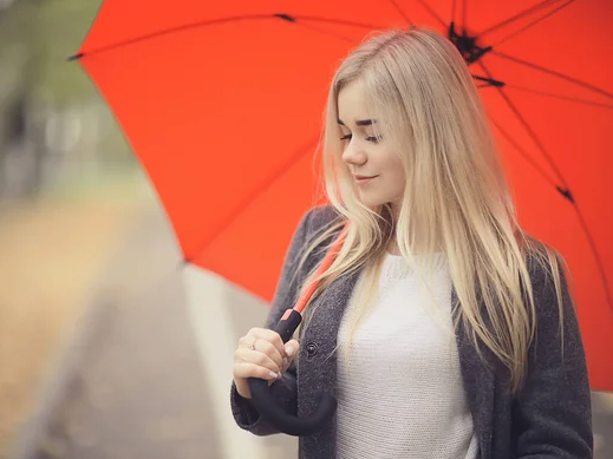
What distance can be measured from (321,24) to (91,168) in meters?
44.5

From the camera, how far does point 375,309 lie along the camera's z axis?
2.48m

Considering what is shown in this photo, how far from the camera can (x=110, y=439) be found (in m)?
6.51

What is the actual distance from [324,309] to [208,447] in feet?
13.9

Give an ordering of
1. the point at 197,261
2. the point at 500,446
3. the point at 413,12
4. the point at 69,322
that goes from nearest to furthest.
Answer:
the point at 500,446 < the point at 413,12 < the point at 197,261 < the point at 69,322

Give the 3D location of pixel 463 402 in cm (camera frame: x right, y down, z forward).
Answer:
(44, 48, 242)

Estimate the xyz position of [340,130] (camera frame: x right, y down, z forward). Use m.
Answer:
(0.10, -0.30, 2.62)

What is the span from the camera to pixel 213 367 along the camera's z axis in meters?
8.35

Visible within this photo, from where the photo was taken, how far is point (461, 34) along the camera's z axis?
9.61 feet

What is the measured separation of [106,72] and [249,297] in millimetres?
8481

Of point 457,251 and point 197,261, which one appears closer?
point 457,251

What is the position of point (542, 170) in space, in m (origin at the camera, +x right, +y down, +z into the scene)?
(0.85, -0.21, 3.15)

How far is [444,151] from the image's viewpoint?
2481 mm

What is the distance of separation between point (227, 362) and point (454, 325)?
6.26 metres

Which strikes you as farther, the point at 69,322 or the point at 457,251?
the point at 69,322

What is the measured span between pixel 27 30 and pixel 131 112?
40.4 feet

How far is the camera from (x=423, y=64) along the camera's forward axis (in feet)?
8.08

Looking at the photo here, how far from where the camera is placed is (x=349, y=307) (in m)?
2.52

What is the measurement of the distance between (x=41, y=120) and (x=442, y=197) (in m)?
24.0

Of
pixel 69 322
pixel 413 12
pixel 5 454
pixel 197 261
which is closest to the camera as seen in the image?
pixel 413 12

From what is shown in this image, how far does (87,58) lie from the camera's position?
326 centimetres

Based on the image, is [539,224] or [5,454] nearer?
[539,224]

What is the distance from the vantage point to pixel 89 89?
20650 millimetres
